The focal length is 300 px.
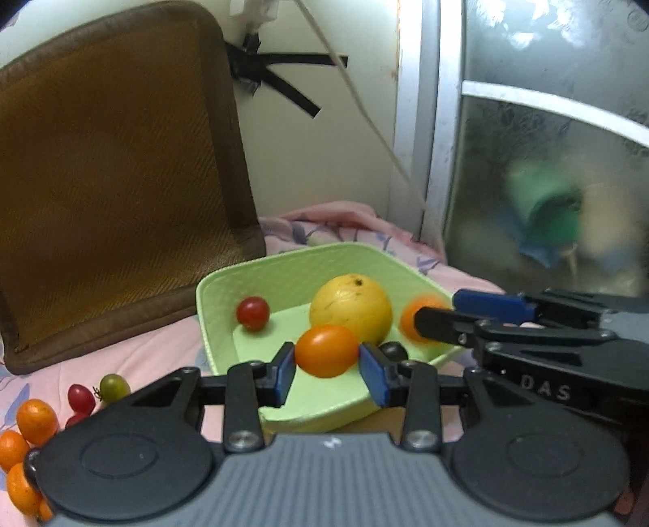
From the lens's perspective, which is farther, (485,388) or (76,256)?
(76,256)

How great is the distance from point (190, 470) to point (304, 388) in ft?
0.535

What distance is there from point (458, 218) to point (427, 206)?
0.059 metres

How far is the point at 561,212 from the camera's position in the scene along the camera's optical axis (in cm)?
31.6

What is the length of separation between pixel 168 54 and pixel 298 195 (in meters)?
0.254

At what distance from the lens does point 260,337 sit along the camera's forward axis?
251 millimetres

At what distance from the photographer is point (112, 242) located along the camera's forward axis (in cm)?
26.3

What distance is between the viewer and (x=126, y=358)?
219 millimetres

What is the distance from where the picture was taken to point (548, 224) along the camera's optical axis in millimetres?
340

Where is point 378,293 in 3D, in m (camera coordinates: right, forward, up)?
(0.034, 0.218, -0.011)

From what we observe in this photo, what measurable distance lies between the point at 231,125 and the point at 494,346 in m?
0.321

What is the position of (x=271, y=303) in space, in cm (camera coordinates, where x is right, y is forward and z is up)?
(-5.6, 27.7, -2.3)

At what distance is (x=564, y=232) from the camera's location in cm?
32.1

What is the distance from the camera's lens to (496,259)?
1.431ft

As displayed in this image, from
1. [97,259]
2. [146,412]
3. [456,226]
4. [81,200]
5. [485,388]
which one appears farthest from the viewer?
[456,226]

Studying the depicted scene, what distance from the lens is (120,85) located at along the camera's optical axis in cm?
19.6

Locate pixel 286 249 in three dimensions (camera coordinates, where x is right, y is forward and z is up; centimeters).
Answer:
(-5.4, 35.9, 3.5)

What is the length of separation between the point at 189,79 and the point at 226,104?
0.173 feet

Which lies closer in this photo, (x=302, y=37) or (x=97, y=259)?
(x=97, y=259)

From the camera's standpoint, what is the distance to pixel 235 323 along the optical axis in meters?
0.256

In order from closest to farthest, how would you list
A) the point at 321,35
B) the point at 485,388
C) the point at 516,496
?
the point at 516,496, the point at 485,388, the point at 321,35

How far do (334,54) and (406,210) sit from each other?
0.320 m

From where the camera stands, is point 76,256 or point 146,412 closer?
point 146,412
